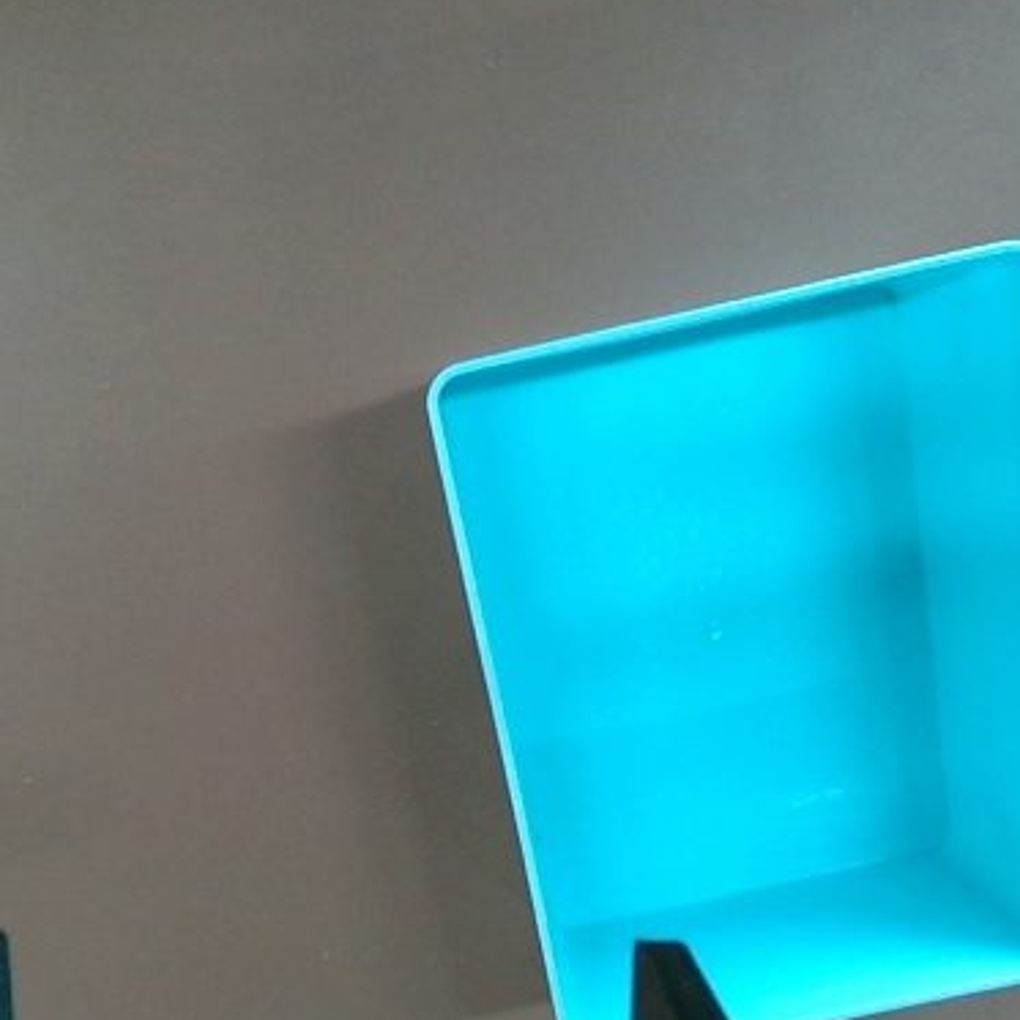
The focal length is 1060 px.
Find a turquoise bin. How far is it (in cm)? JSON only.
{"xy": [761, 531], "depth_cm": 51.8}
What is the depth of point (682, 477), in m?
0.512
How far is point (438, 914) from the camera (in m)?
0.560
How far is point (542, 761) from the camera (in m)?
0.542
